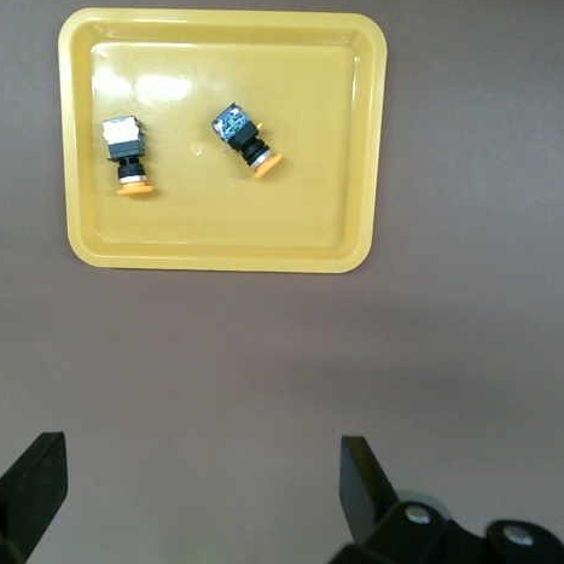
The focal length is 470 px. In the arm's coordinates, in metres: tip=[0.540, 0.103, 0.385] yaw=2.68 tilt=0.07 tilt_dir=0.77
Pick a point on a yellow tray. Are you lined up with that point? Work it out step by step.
Yellow tray: pixel (224, 260)
Spot straight below the gripper: (233, 268)
Gap right in the picture ≈ -0.011 m
Gap up in the picture ≈ 0.009 m
Picture right, in the arm's axes = (cos(yaw), sin(yaw)) = (cos(2.68), sin(2.68)) = (-0.895, 0.445)
Picture up, in the arm's axes = (-sin(yaw), cos(yaw)) = (-0.445, -0.895)
Move = gap right × picture right + gap up × picture up = -0.011 × (-0.895, 0.445) + 0.009 × (-0.445, -0.895) = (0.006, -0.013) m
Target = tip + move = (0.540, 0.103) + (0.006, -0.013) = (0.546, 0.090) m
Distance to move = √(0.006² + (-0.013)²) = 0.014 m
Lined up (within 0.02 m)? 0.014 < 0.02, so yes
